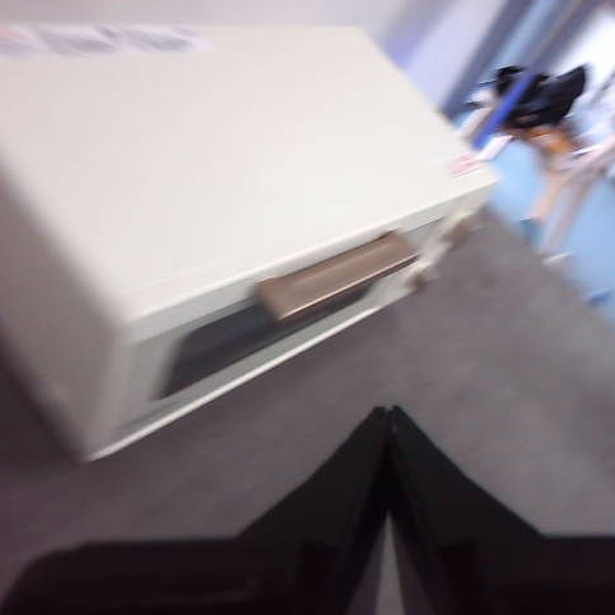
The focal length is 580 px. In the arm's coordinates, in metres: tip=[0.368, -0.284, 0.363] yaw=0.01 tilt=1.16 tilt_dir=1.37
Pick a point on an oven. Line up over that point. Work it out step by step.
Oven: at (199, 218)
Spot straight below the gripper: below the image
Error right in the image ≈ -0.055 m
Error up in the image ≈ 0.196 m
Image right, in the arm's axes = (cos(yaw), sin(yaw)) = (cos(0.01), sin(0.01)) = (1.000, 0.010)
Image up, in the arm's axes = (-sin(yaw), cos(yaw)) = (-0.010, 1.000)
Move = error right · image right + error up · image up = -0.055 · (1.000, 0.010) + 0.196 · (-0.010, 1.000) = (-0.057, 0.195) m
New position = tip + move = (0.368, -0.284) + (-0.057, 0.195) = (0.311, -0.089) m
Distance to move = √((-0.057)² + 0.195²) = 0.203 m
Lined up before moving (within 0.02 m)? 0.203 ≥ 0.02, so no
